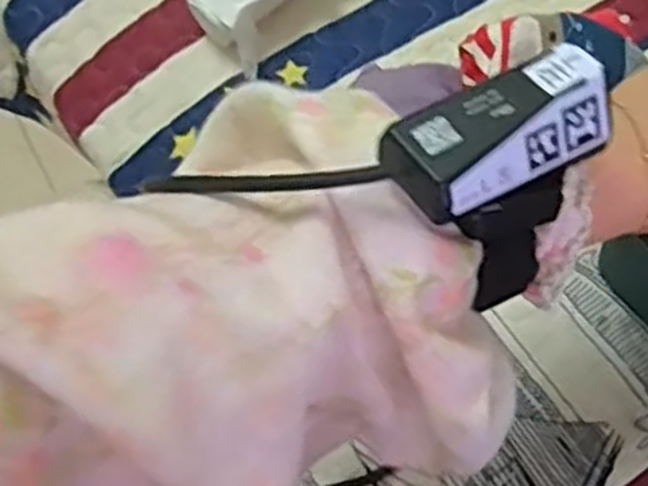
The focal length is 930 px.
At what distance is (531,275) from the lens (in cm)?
31.0

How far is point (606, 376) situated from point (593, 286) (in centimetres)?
4.7

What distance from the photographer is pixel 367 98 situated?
297 millimetres

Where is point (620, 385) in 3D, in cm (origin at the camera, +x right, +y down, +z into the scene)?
(14.6, 7.0, 44.4)

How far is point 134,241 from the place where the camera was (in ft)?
0.841

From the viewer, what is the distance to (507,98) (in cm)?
26.6

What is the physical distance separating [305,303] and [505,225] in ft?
0.234

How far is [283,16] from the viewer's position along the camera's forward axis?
1.764 ft

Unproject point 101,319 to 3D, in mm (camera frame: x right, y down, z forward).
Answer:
(-54, 19, 249)

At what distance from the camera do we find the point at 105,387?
239 mm

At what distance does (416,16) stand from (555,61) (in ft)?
0.909

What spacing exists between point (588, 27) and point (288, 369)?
266 millimetres

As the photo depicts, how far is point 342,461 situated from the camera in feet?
1.536

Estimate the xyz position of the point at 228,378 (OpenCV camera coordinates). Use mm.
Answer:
(-24, 36, 260)

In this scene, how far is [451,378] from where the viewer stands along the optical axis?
286mm

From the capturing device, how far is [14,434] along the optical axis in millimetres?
233

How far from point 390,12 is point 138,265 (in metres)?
0.329
